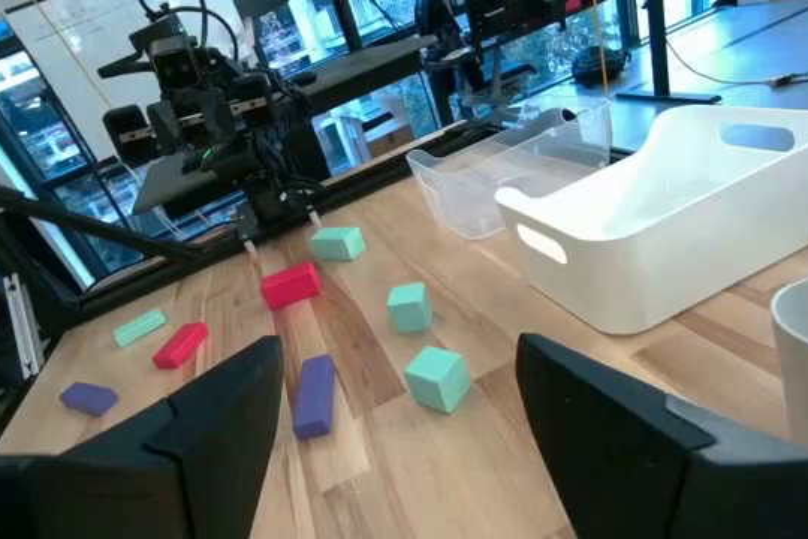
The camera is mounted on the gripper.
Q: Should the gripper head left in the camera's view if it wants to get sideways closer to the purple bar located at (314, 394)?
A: Yes.
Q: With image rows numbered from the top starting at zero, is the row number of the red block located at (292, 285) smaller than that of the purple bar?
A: Yes.
